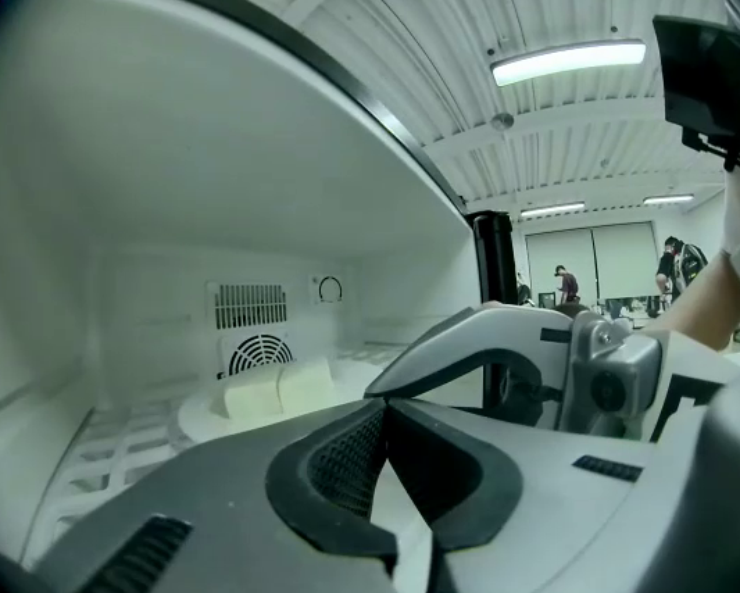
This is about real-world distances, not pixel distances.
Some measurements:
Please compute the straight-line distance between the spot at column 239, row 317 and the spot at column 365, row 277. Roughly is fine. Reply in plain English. The direct distance between the spot at column 239, row 317 and the spot at column 365, row 277 works out to 21 cm.
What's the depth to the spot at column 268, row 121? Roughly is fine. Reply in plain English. The spot at column 268, row 121 is at a depth of 8 cm.
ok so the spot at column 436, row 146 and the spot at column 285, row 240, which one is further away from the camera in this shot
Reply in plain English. Between the spot at column 436, row 146 and the spot at column 285, row 240, the object deeper in the scene is the spot at column 436, row 146.
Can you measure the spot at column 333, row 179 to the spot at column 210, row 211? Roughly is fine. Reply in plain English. In the real scene, the spot at column 333, row 179 and the spot at column 210, row 211 are separated by 11 cm, point to point.
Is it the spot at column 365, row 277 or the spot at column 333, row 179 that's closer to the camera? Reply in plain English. For the spot at column 365, row 277 versus the spot at column 333, row 179, closer to the camera is the spot at column 333, row 179.
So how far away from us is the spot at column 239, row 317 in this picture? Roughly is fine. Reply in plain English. The spot at column 239, row 317 lies at roughly 23 cm from the camera.
